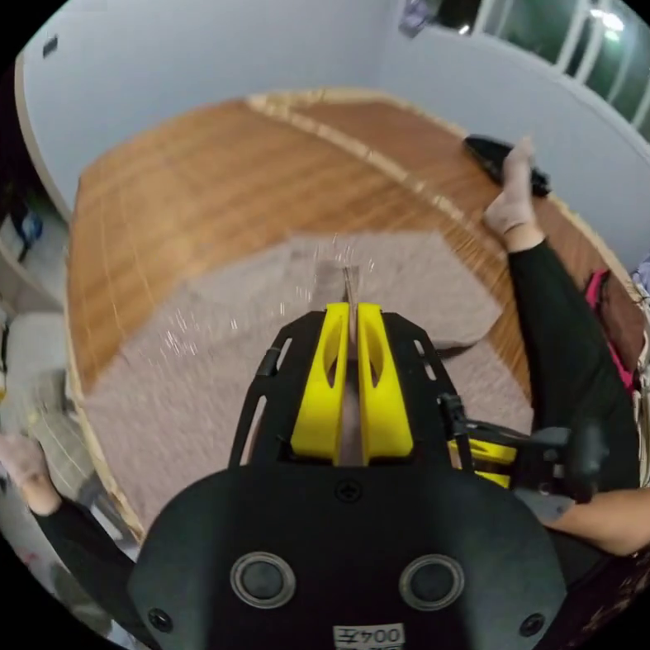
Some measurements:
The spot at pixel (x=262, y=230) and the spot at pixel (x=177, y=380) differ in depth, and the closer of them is the spot at pixel (x=177, y=380).
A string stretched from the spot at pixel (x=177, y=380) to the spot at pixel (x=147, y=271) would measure 24.2 cm.
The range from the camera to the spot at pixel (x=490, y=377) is 32.3 cm.
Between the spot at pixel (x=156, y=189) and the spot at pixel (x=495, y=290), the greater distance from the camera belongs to the spot at pixel (x=156, y=189).
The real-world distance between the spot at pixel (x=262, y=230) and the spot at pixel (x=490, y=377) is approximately 49.6 cm.
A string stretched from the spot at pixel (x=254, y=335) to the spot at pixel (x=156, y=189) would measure 56.5 cm.
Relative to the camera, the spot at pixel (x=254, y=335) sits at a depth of 33.4 cm.
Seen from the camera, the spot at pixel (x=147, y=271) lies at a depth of 37.9 cm.
